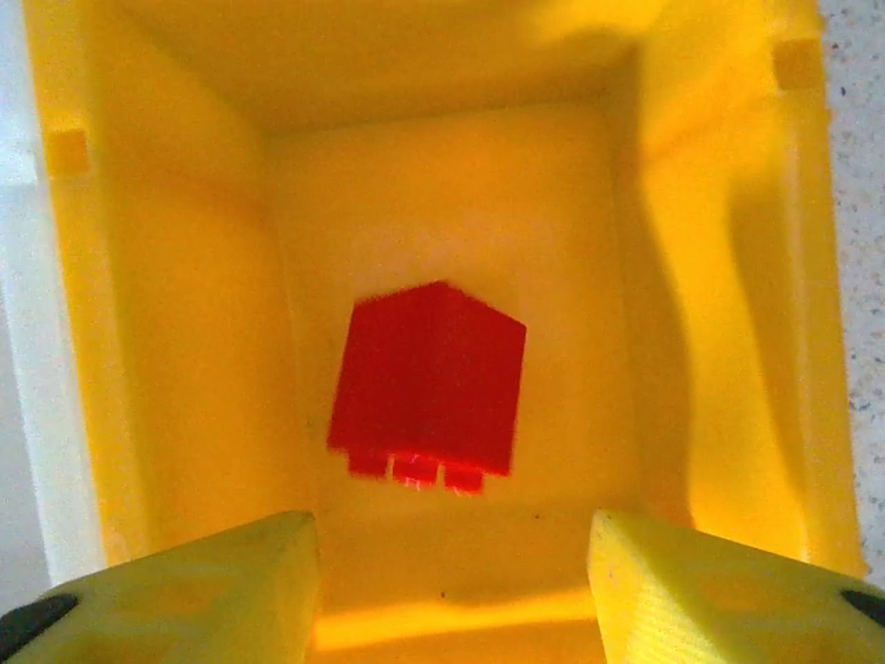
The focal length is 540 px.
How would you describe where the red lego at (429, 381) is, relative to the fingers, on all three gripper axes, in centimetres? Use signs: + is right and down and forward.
[-0.5, -1.3, 3.2]
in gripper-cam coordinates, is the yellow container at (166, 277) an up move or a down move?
up
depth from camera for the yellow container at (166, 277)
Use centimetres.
9.9
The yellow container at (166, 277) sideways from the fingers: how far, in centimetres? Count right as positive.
-5.3
